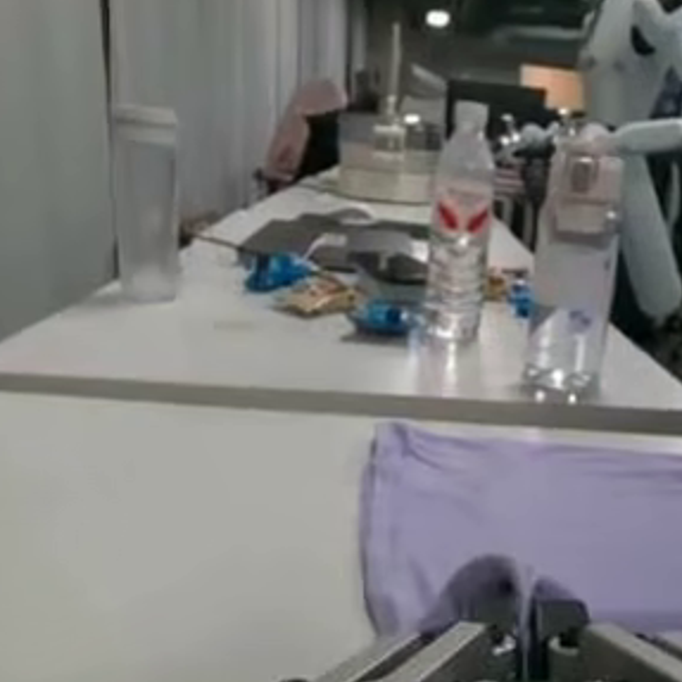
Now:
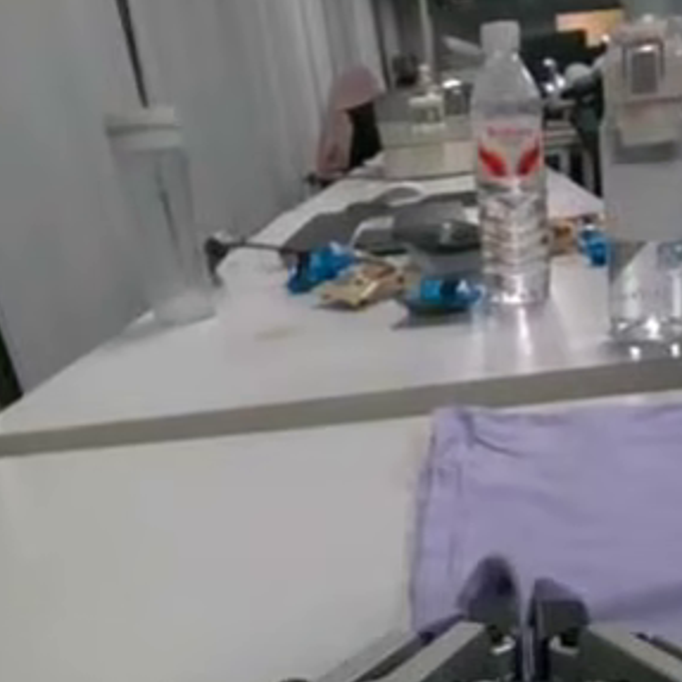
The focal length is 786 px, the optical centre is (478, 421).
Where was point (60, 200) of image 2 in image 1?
[9, 152]
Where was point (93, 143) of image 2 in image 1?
[52, 102]
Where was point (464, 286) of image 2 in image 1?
[406, 315]
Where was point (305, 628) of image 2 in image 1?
[263, 553]
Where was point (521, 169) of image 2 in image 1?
[470, 227]
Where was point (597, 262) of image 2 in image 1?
[521, 314]
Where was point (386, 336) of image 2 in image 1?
[333, 345]
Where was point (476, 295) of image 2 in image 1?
[415, 324]
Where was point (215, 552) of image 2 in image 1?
[189, 492]
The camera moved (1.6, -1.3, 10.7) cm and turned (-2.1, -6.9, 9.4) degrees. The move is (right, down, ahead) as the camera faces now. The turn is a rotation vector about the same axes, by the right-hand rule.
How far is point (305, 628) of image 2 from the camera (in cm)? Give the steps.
Same point in image 1: (263, 553)
Lens distortion: small
Corrected for the turn = (263, 553) rotated by (2.1, 6.9, -9.4) degrees = (384, 546)
Shift in y = 546 - 628 = -82 px
Pixels from centre = 546 - 421 = 125 px
Depth = (focal length · move down - pixels from centre · move ahead) / shift = (786 · (-1.3) - 125 · 10.7) / (-82) = (-1021.8 - 1337.5) / (-82) = -2359.3 / (-82) = 28.8 cm
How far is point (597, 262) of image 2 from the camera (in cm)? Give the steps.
Same point in image 1: (521, 314)
Lens distortion: small
Corrected for the turn = (521, 314) rotated by (2.1, 6.9, -9.4) degrees = (596, 269)
Shift in y = 269 - 262 = 7 px, too small to triangulate
Depth by eye ≈ 80.2 cm
